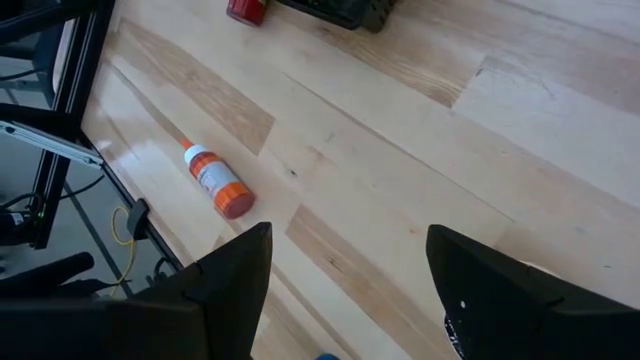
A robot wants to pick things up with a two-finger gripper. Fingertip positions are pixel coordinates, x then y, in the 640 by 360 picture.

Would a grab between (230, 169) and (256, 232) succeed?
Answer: No

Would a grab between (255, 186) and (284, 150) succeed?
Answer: No

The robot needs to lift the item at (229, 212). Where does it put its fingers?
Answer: [[227, 225], [260, 172]]

